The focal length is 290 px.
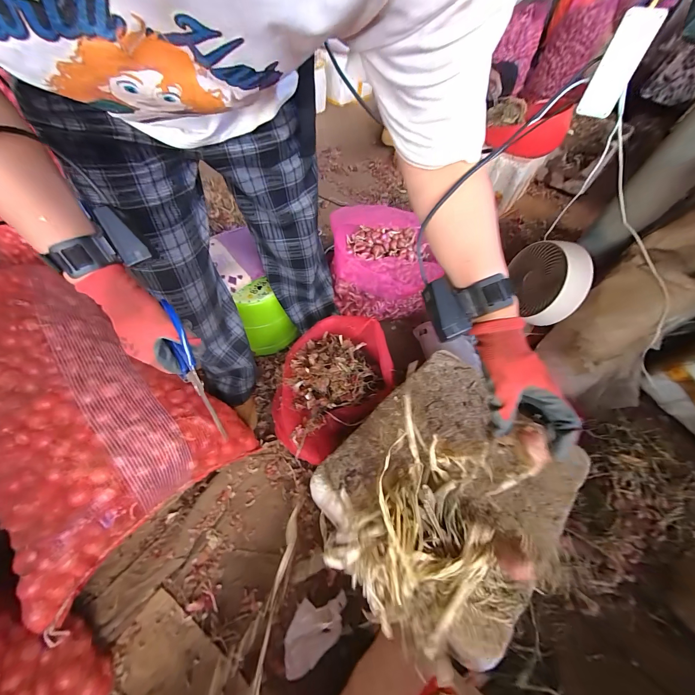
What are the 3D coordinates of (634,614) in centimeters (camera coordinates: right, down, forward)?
(75.1, 69.9, 77.0)

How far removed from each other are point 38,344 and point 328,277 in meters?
0.74

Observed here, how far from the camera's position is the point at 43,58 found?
189 millimetres

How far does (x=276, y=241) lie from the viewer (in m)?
0.68

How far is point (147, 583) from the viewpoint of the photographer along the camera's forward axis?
71.0 cm

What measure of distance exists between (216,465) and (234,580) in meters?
0.27

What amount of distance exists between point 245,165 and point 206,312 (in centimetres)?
29.0

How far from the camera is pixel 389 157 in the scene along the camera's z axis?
2.05 meters

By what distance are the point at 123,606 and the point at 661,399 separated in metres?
1.69

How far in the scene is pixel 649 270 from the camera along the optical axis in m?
0.84

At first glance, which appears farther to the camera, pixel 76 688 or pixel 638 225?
pixel 638 225

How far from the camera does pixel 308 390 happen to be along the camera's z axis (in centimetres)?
73.7

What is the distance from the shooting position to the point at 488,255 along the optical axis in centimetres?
33.0

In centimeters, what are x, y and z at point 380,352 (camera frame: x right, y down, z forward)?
(8.6, 1.2, 76.1)

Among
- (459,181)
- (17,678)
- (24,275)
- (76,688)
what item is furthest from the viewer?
(24,275)

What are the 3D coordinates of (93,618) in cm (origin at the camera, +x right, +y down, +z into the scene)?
(-58.3, 62.2, 67.5)

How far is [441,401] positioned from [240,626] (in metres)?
0.68

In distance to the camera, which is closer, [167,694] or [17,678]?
[17,678]

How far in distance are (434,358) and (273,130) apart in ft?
1.89

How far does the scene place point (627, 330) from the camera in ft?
2.91

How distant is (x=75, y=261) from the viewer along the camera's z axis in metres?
0.32

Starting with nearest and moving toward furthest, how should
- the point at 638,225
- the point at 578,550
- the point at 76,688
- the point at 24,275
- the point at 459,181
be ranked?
the point at 459,181 → the point at 76,688 → the point at 578,550 → the point at 24,275 → the point at 638,225

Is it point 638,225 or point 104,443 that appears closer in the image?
point 104,443
